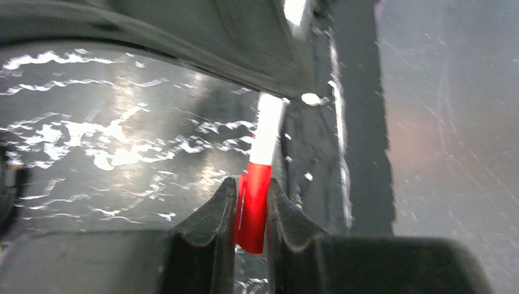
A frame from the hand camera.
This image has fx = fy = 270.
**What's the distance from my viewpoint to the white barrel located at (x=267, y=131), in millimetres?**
118

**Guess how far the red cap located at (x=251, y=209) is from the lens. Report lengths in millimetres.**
117

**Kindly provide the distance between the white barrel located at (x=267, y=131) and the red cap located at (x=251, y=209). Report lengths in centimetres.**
3

